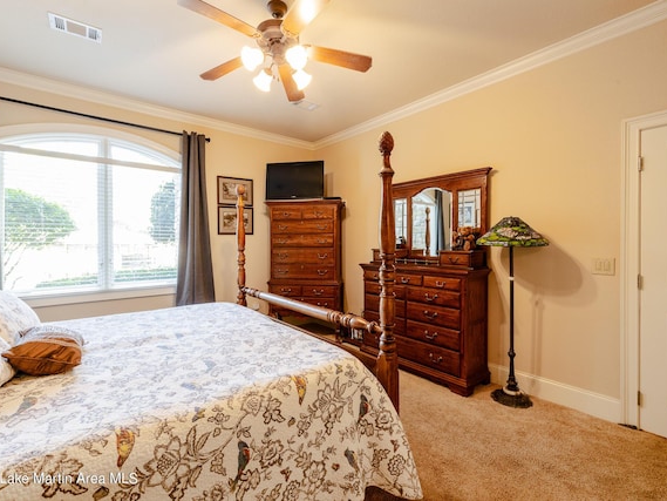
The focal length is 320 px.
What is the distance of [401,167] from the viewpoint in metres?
3.79

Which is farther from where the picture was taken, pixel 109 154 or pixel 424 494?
pixel 109 154

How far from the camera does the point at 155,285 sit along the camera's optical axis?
3.61 meters

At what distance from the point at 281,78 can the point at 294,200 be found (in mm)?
2044

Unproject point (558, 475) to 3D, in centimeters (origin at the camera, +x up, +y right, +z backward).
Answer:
(-125, 125, -179)

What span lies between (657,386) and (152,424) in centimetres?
299

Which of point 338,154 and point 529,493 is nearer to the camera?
point 529,493

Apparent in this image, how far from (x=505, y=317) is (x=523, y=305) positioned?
7.8 inches

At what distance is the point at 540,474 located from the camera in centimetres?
179

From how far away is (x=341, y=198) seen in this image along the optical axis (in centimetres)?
452

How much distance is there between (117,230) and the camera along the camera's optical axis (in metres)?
3.43

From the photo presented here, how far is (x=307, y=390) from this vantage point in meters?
1.25

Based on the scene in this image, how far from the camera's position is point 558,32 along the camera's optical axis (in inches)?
92.6

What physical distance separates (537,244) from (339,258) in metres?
2.37

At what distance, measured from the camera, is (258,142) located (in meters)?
4.41

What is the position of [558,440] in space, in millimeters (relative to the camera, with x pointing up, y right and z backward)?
(-1242, 1469, -2097)

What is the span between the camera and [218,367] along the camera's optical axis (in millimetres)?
1377

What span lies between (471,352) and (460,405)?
1.50 feet

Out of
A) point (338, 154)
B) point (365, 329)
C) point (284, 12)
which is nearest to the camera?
point (365, 329)

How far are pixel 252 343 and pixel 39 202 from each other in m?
2.91

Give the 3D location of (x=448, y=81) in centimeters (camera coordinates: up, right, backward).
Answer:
(162, 110, -305)

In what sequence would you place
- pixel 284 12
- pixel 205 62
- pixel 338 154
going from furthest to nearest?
pixel 338 154 > pixel 205 62 > pixel 284 12

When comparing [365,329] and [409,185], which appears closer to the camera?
[365,329]
